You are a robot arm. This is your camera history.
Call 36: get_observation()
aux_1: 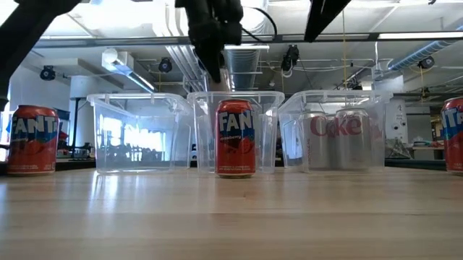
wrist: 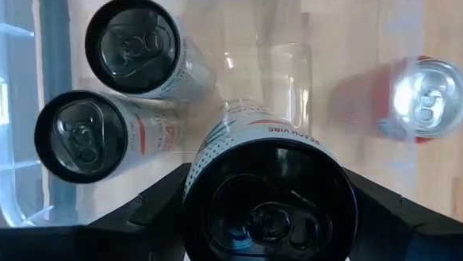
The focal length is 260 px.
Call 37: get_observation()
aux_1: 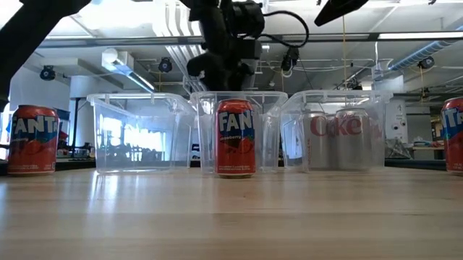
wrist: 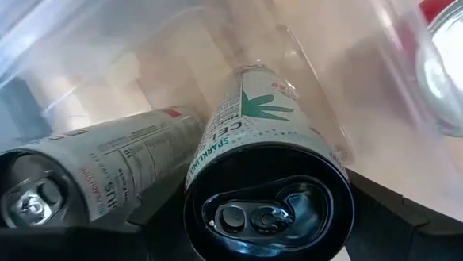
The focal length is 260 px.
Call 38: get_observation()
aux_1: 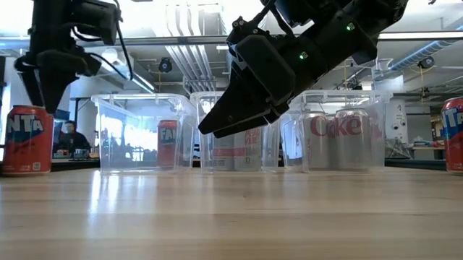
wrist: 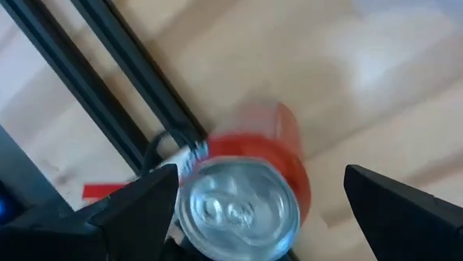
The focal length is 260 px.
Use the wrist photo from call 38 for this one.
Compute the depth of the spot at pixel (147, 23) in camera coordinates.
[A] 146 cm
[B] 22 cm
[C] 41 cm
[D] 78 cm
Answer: B
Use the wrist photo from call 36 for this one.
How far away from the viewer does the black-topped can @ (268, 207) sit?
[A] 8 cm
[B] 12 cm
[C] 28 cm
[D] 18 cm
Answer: A
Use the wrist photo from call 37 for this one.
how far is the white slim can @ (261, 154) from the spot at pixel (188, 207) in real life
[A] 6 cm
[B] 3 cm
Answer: B
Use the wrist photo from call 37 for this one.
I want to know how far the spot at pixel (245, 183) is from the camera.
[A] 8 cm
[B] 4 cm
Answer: A
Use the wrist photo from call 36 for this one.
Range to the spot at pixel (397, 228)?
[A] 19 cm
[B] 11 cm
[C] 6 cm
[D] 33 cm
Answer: C
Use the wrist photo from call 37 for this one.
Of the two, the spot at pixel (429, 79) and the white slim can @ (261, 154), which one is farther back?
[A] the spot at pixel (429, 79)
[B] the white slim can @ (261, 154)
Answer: A
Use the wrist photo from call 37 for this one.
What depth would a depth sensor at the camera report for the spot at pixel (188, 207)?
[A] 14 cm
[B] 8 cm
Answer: B
